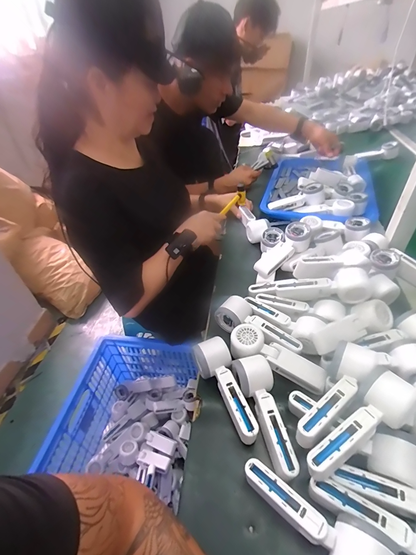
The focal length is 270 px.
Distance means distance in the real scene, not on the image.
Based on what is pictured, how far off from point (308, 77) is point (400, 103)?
77.0 centimetres

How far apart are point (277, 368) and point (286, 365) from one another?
17 millimetres

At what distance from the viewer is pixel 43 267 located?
1.40 metres

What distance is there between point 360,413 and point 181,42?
3.328 feet

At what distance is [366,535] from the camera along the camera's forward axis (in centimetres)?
28.8

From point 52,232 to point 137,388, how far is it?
3.254 ft

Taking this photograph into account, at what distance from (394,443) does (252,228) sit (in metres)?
0.53

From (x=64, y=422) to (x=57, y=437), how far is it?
0.04 metres

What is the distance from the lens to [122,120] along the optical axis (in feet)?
1.87

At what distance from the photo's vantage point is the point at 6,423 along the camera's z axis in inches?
43.85

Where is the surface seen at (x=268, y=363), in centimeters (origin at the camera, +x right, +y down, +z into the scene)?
(9.7, 13.9, 43.9)

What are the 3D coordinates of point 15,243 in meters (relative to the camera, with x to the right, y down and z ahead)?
(-0.918, -0.164, 1.302)

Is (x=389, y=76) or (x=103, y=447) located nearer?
(x=103, y=447)

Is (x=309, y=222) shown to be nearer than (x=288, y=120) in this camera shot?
Yes

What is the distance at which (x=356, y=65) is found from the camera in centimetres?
181.1

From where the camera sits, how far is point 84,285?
147.3 cm

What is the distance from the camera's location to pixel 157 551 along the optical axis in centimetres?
27.2

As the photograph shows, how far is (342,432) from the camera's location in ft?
1.08

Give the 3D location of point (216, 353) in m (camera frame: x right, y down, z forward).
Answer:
(0.014, 0.128, 0.459)

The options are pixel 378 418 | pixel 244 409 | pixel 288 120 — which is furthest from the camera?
pixel 288 120

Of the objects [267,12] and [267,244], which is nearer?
[267,244]

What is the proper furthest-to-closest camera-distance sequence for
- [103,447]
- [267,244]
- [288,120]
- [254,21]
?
[254,21] > [288,120] > [103,447] > [267,244]

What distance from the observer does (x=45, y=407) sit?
1227 millimetres
